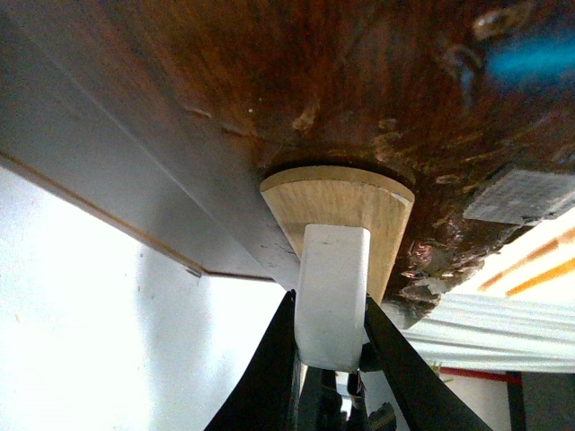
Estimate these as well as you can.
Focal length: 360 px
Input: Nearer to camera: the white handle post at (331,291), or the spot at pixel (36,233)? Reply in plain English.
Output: Out of the white handle post at (331,291) and the spot at pixel (36,233), closest to the camera is the white handle post at (331,291).
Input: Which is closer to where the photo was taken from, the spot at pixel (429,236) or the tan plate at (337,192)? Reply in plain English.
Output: Between the spot at pixel (429,236) and the tan plate at (337,192), the one closer to the camera is the tan plate at (337,192).
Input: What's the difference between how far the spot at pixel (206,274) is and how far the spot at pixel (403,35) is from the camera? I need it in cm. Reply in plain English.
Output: The distance from the camera to the spot at pixel (206,274) minus the distance to the spot at pixel (403,35) comes out to 32.0 cm.
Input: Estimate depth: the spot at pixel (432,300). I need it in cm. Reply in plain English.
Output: The spot at pixel (432,300) sits 15.2 cm from the camera.
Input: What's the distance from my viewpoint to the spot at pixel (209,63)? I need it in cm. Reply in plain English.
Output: The depth of the spot at pixel (209,63) is 4.7 cm.
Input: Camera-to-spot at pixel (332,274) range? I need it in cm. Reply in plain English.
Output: The z-distance from the camera to the spot at pixel (332,274) is 7.3 cm.
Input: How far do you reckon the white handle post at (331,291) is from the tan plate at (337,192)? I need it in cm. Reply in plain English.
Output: Measured in 3D, the distance from the white handle post at (331,291) to the tan plate at (337,192) is 2.0 cm.
